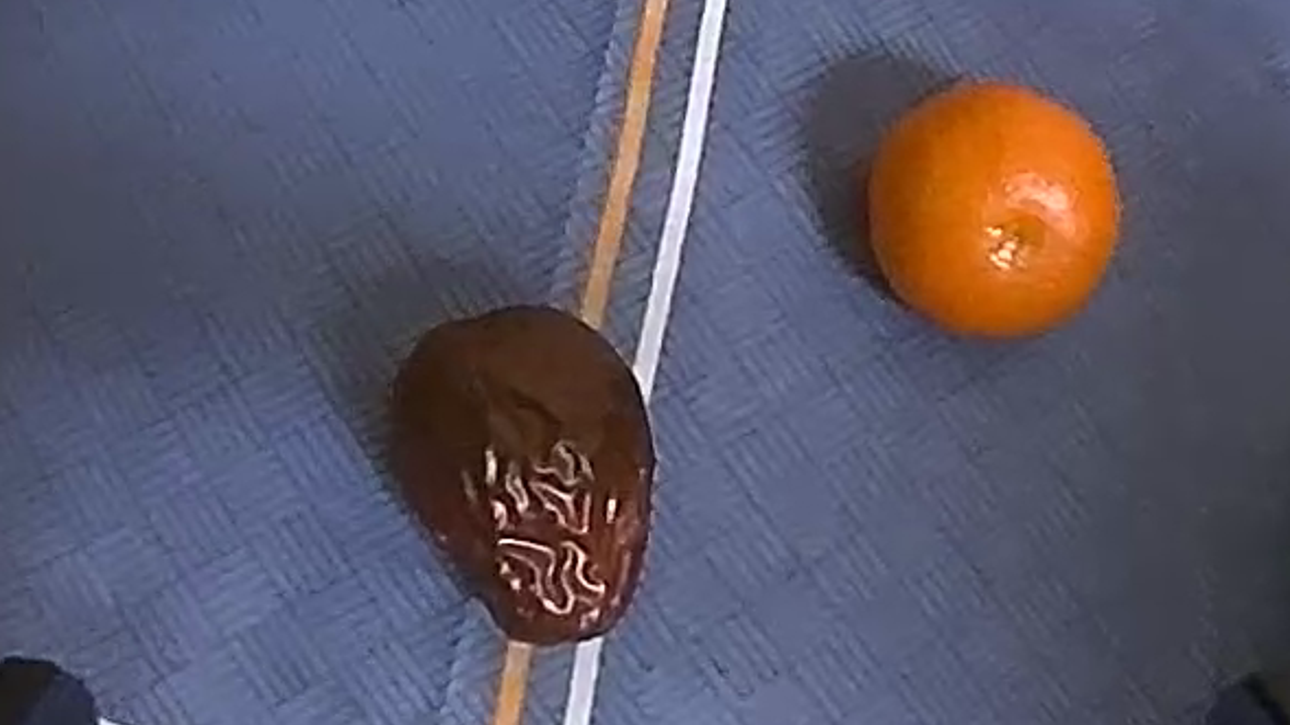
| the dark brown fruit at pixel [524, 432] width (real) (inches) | 1.3 |
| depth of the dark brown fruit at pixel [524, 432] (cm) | 16.8 |
